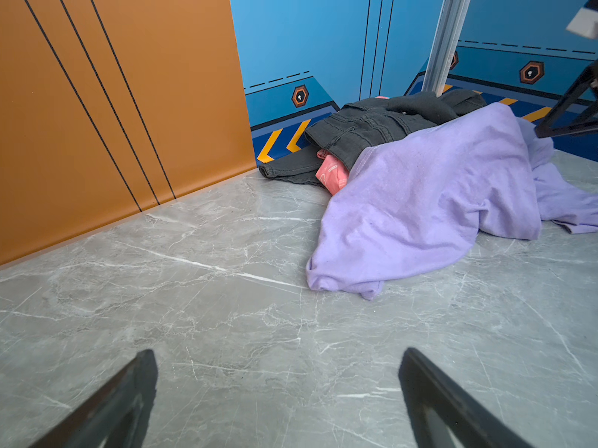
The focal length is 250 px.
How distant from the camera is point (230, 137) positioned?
54.0 cm

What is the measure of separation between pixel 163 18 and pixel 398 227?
18.54 inches

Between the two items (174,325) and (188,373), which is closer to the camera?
(188,373)

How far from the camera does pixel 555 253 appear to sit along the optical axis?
14.93 inches

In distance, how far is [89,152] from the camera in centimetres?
41.1

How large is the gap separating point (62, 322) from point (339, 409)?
36.9 centimetres

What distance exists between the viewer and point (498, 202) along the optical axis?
1.231 ft

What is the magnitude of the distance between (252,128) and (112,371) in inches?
18.43

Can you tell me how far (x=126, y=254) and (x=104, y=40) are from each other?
30.9cm

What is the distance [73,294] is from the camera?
352 millimetres

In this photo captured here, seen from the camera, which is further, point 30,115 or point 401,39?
point 401,39

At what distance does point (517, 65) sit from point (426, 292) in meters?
0.625

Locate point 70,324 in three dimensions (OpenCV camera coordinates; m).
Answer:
(-0.307, 0.127, 0.317)

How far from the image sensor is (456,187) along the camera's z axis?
1.217 ft

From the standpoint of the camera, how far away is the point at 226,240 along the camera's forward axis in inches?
16.39

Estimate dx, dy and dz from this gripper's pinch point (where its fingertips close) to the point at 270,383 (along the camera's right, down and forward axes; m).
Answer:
(-0.024, 0.109, 0.173)

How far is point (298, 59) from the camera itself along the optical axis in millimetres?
532

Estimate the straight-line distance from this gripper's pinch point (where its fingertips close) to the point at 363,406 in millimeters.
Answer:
209

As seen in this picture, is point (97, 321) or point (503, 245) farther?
point (503, 245)

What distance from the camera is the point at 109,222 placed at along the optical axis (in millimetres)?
489

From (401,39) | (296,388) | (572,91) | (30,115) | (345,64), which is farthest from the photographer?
(401,39)

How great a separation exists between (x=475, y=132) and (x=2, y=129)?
67.7 centimetres

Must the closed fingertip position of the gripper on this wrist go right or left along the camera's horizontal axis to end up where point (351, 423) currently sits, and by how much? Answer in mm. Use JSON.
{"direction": "right", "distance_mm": 56}

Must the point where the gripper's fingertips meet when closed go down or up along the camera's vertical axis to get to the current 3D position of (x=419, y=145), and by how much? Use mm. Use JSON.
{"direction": "up", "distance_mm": 152}

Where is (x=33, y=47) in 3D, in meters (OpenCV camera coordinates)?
(-0.365, -0.227, 0.314)

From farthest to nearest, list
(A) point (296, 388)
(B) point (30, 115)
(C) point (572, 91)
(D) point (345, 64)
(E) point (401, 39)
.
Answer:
(E) point (401, 39) → (D) point (345, 64) → (B) point (30, 115) → (C) point (572, 91) → (A) point (296, 388)

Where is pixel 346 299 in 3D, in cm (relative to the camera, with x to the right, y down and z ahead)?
(6.1, 9.3, 33.9)
